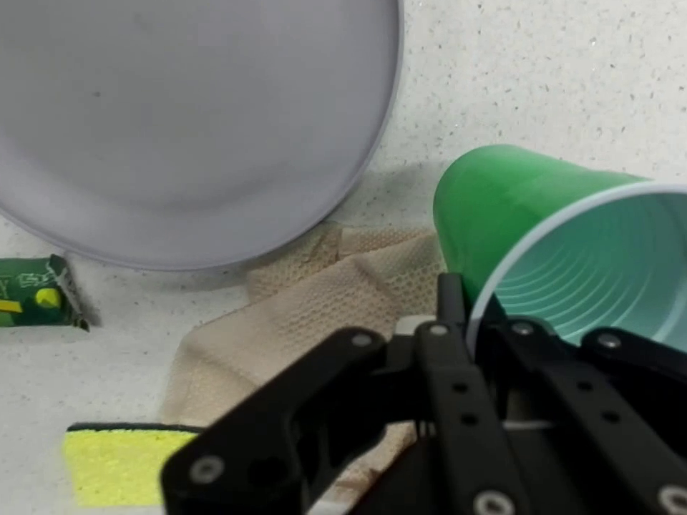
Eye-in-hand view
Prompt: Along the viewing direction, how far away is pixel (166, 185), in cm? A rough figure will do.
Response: approximately 31 cm

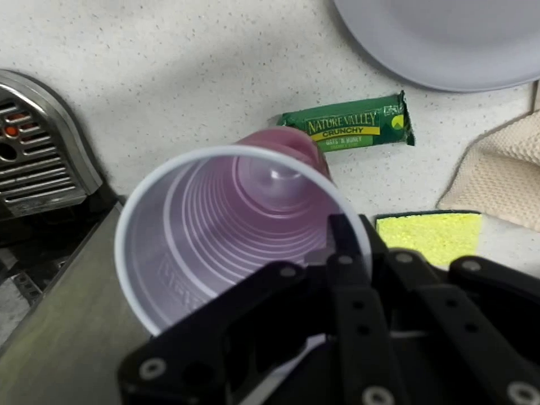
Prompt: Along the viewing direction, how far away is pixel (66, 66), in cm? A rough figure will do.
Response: approximately 38 cm

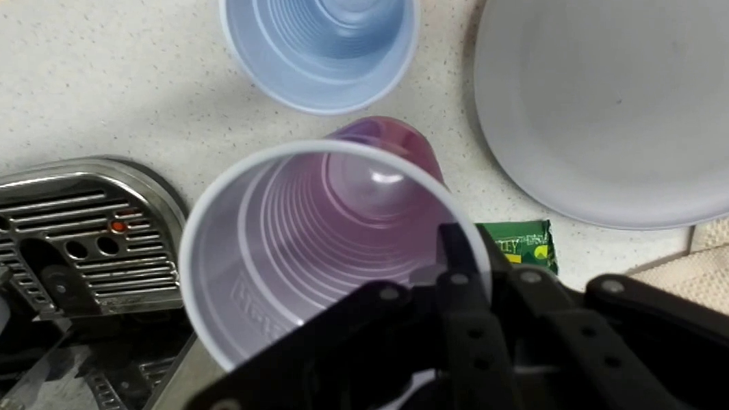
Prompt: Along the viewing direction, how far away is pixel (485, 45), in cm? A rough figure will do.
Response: approximately 34 cm

